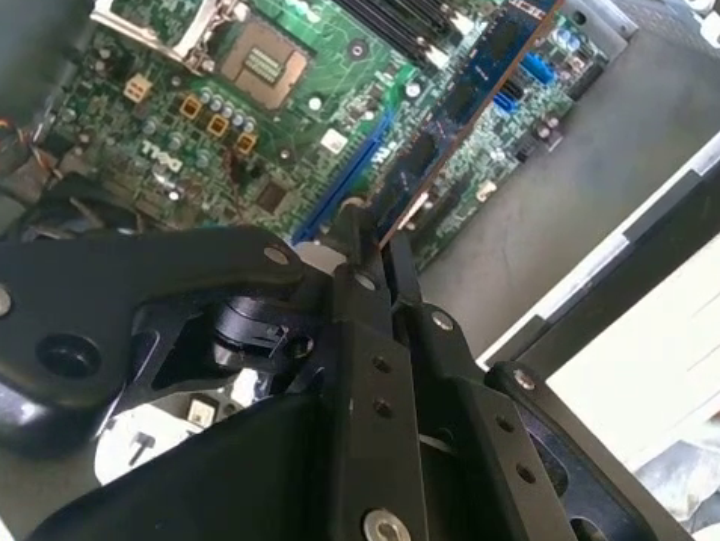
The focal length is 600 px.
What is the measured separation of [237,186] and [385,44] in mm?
124

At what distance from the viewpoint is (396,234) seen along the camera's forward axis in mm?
153

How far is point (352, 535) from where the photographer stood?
0.200 ft

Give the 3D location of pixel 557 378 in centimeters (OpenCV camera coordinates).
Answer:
(8.2, 4.5, 24.9)

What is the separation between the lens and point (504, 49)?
0.442ft

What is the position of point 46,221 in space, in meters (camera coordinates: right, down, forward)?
(-0.148, -0.023, 0.276)

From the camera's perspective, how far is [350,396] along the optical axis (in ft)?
0.264

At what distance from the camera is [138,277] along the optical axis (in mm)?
86

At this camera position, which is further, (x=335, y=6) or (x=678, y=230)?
(x=335, y=6)

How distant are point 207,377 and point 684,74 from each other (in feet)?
0.883

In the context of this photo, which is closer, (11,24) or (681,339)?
(11,24)

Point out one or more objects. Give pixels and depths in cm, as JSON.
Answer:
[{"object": "ram", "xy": [465, 103], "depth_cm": 13.9}]

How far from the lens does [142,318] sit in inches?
3.34

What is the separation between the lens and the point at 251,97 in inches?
13.39

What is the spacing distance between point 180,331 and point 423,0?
0.267m

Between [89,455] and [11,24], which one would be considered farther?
[11,24]

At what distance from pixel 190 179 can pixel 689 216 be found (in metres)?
0.274

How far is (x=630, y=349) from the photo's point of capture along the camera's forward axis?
1.514 feet
